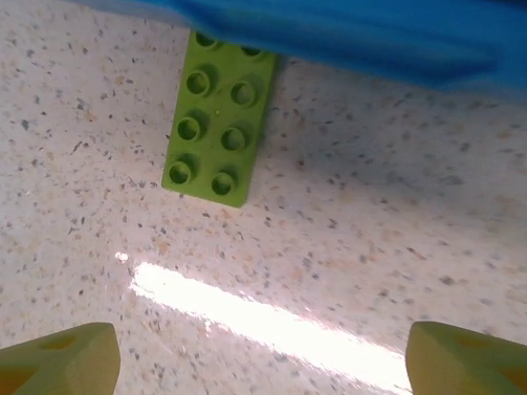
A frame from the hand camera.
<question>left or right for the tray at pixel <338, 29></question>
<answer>Right</answer>
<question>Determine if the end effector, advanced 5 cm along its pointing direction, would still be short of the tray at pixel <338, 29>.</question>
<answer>No</answer>
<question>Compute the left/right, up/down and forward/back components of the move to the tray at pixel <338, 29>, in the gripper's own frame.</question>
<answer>1.8 cm right / 6.4 cm up / 3.3 cm forward</answer>
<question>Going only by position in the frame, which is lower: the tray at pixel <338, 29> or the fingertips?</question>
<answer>The fingertips</answer>
